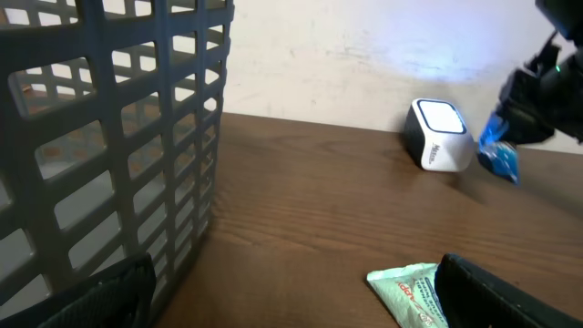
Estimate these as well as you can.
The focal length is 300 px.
the green packet at column 404, row 285 forward distance from tips along the approach axis (inches): 4.8
the white barcode scanner at column 438, row 137 forward distance from tips along the approach axis (inches): 14.5
TCP aim correction toward the green packet at column 404, row 285 (inches; positive means right and up): (+4.0, -5.8)
the white barcode scanner at column 438, row 137 offset from gripper (L/R) (inches; count right as positive): +9.1
